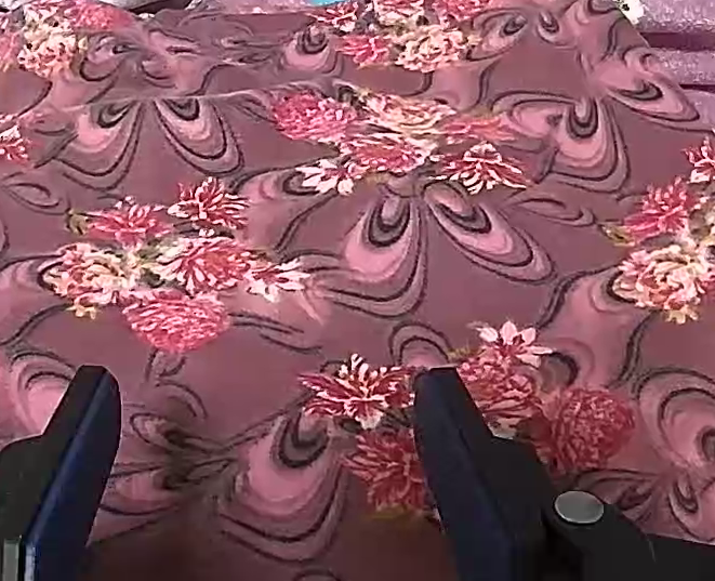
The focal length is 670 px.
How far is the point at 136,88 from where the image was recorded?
0.223m

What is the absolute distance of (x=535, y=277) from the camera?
169 millimetres

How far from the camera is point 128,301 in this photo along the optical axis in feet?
0.546

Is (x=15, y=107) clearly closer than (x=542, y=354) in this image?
No

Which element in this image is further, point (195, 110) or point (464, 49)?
point (464, 49)

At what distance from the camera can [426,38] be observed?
0.240 metres

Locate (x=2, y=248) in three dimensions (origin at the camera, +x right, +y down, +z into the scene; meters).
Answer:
(-0.101, -0.010, 0.172)

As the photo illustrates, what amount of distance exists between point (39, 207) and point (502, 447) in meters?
0.151

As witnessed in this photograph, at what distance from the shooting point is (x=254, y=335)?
6.39 inches

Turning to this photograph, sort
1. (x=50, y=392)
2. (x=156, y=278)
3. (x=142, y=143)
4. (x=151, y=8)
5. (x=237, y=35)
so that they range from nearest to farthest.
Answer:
(x=50, y=392) → (x=156, y=278) → (x=142, y=143) → (x=237, y=35) → (x=151, y=8)

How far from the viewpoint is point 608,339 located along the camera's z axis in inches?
6.18

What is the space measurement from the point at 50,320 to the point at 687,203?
174 millimetres

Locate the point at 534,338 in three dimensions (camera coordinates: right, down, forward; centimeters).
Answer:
(4.3, 1.2, 15.8)

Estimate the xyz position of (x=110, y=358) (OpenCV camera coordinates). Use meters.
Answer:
(-0.059, 0.018, 0.154)

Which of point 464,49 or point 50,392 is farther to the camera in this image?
point 464,49

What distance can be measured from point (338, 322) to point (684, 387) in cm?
8.8

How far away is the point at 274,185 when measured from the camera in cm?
19.3

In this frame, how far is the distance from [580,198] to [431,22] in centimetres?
9.7

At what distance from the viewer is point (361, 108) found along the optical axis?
0.218 metres

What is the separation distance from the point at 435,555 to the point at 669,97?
0.489 ft

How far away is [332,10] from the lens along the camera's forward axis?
253mm

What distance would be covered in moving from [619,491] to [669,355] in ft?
0.115

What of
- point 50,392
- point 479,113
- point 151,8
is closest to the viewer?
point 50,392
